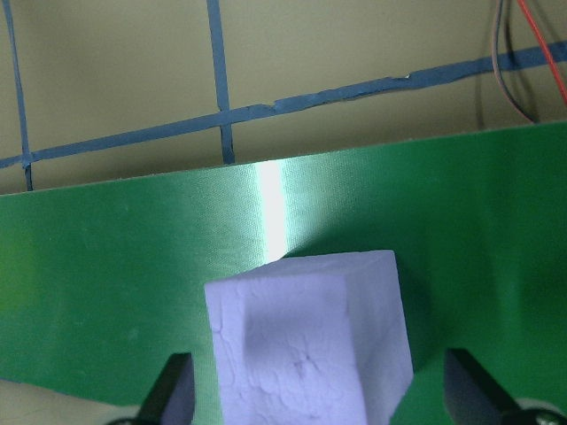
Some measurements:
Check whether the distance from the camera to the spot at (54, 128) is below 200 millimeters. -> no
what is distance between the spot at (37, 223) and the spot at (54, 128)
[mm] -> Roughly 134 millimeters in a straight line.
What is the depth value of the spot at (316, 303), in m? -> Estimated at 0.134 meters.
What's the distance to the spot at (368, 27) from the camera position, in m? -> I'd say 0.246 meters.
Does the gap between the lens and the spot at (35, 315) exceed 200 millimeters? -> yes
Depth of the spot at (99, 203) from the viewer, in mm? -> Close to 263 millimeters.
